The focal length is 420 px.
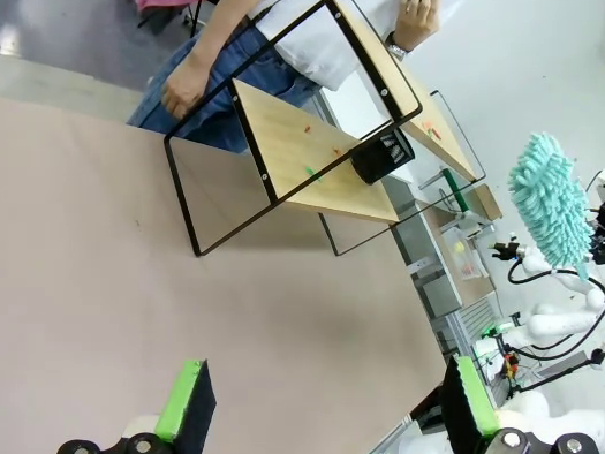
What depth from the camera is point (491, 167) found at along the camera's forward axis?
11.321 ft

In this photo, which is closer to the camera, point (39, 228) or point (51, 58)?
point (39, 228)

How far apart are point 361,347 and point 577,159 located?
3.21 meters

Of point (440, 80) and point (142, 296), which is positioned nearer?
point (142, 296)

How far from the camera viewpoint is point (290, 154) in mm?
579

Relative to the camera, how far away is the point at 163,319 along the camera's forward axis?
48.0cm

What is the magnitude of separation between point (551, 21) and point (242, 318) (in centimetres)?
313.4

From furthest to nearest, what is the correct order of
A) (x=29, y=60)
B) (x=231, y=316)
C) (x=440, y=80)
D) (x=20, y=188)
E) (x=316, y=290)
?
(x=440, y=80) > (x=29, y=60) > (x=316, y=290) > (x=231, y=316) > (x=20, y=188)

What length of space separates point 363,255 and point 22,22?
5.668 ft

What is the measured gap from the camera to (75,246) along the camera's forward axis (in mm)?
426

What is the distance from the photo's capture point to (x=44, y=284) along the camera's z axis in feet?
1.23

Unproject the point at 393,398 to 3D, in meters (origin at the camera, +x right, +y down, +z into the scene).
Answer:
(0.192, 0.357, 0.812)

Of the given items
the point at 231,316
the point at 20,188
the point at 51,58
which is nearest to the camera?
the point at 20,188

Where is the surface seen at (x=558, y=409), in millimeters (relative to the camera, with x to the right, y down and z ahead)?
(2271, 1587, 2955)

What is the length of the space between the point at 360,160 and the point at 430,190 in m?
1.56

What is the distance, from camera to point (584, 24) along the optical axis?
8.230ft

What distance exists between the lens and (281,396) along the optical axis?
0.57 meters

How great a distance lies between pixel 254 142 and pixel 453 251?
1.85 metres

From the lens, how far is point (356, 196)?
707 mm

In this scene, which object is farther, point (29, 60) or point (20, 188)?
point (29, 60)

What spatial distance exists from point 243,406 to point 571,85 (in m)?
3.83

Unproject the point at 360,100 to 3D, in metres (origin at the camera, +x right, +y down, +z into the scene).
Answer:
(0.241, -0.533, 1.697)

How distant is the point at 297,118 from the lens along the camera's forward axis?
2.178ft
